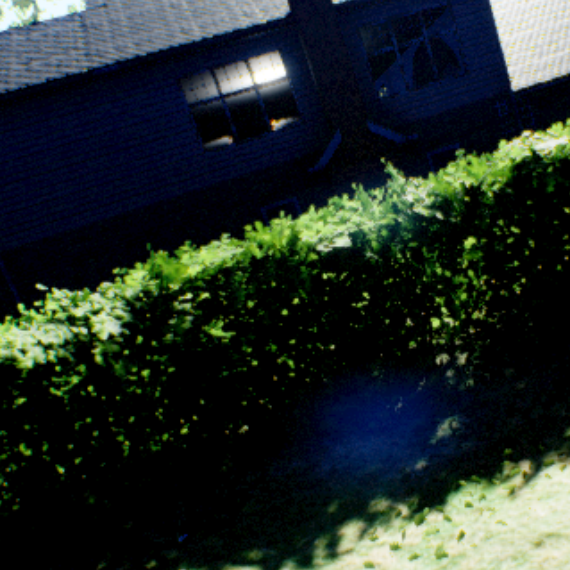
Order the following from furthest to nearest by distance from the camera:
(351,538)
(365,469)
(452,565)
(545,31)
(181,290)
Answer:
1. (545,31)
2. (181,290)
3. (365,469)
4. (351,538)
5. (452,565)

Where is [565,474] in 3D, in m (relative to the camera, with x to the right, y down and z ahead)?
(2.31, 1.56, 4.35)

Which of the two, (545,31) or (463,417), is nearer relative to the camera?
(463,417)

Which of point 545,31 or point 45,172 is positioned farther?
point 545,31

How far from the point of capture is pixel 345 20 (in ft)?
51.5

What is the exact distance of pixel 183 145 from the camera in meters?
15.7

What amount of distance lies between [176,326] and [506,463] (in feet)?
12.1

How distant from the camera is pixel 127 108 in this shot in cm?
1555

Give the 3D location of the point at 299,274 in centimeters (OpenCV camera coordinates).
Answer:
(19, -10, 608)

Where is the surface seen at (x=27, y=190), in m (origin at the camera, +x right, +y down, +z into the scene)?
(-6.22, -2.32, 15.60)

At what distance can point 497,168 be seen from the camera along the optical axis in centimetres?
640

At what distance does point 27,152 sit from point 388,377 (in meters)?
12.3

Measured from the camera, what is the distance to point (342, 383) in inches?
256

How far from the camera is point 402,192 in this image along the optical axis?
6589 millimetres

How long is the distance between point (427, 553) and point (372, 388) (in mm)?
2398

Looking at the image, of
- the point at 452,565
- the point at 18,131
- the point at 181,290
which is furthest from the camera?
the point at 18,131

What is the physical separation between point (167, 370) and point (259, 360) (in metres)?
1.03

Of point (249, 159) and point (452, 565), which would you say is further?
point (249, 159)

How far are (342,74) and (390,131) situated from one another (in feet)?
6.34

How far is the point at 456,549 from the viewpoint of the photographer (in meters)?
4.09

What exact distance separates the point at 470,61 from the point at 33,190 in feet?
40.1

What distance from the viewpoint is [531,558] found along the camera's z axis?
3612mm

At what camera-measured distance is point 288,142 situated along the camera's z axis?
1591 cm
